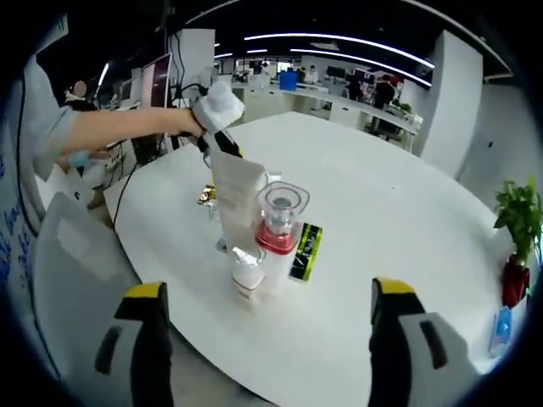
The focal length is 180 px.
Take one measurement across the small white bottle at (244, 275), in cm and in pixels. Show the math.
True size ≈ 3.1 cm
Endpoints: (232, 275), (265, 275)
Size in pixels = 265 - 232 = 33 px
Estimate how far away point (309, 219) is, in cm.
34.8
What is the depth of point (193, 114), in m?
0.258
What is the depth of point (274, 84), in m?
2.784
